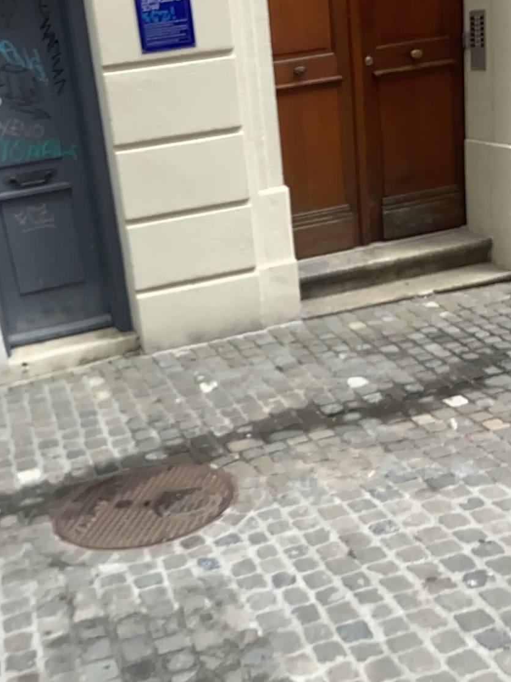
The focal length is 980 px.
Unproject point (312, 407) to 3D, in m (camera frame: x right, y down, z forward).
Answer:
(0.25, 0.30, 4.37)

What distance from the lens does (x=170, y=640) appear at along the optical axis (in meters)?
2.79

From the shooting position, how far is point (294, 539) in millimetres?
3291

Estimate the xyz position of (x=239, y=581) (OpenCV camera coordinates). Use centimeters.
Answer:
(-5, 76, 307)

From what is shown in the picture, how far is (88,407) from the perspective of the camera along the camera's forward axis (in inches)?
184

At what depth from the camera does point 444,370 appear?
4627mm

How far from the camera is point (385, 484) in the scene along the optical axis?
11.8 feet

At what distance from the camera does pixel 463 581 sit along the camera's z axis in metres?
2.89

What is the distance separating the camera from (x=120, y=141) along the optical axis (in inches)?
193

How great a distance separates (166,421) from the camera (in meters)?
4.45

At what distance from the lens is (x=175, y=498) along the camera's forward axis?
374 centimetres
